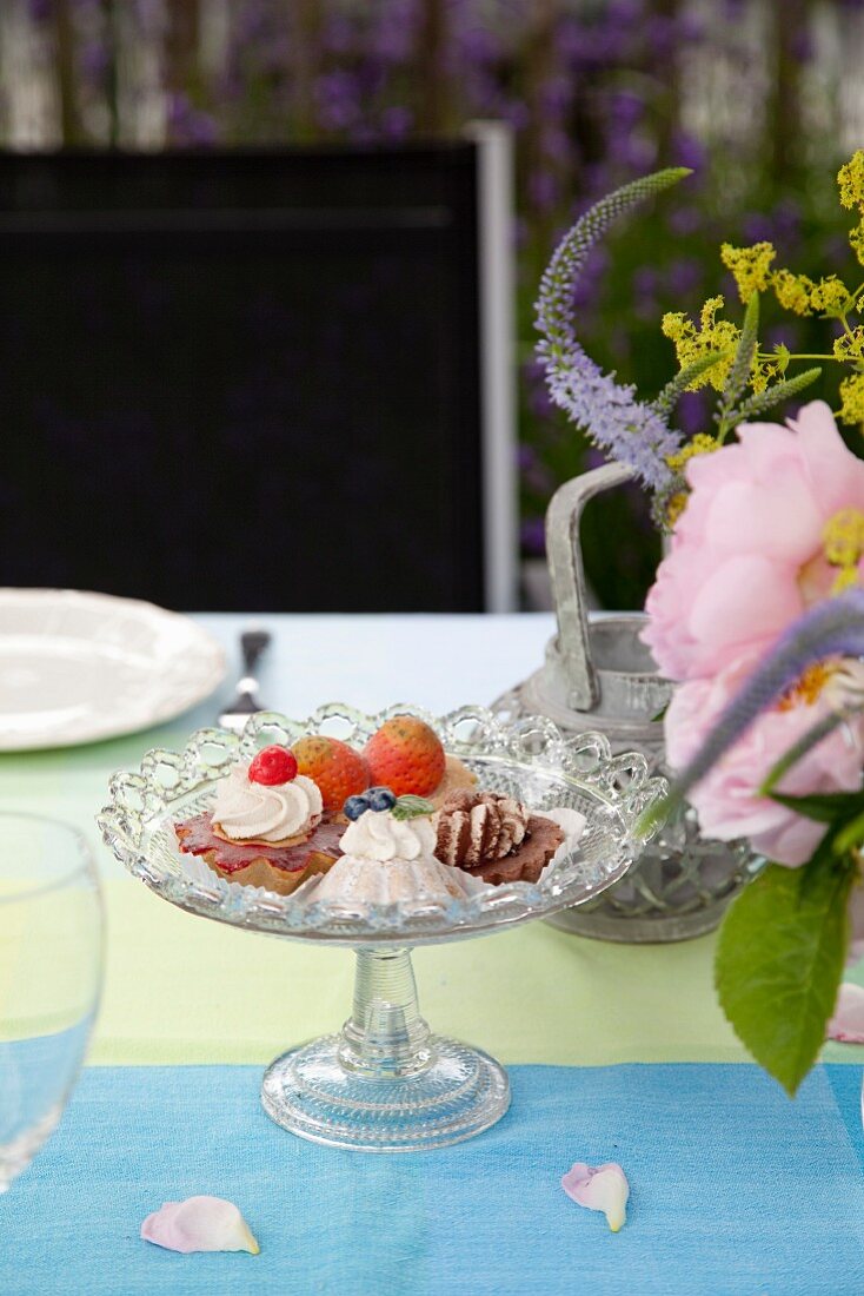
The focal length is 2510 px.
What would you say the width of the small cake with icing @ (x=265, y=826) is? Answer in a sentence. It's about 2.6 in across.
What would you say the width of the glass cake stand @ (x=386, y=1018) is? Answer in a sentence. It's about 7.4 in across.
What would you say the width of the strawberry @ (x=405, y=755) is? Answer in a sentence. It's about 1.3 in across.
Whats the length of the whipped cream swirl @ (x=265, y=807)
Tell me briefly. Around 1.7 in long.
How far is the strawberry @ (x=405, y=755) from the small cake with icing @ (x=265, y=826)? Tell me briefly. Estimated: 2.9 in.
